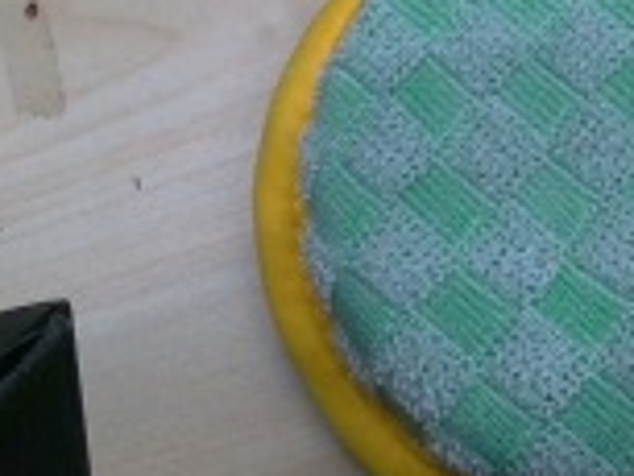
Query: Depth comparison between point 147,316 and point 337,283: which is farther?
Result: Point 147,316.
Query: How far into the scene is point 420,18, counting from the camera?
Result: 13.9 centimetres.
Query: From this vantage point, how far off is point 101,399?
Result: 16.1 centimetres.
Query: From the camera, how far is point 217,113?
Result: 17.4 centimetres.
Query: camera to point 188,266 distance pls
Result: 16.6 centimetres.
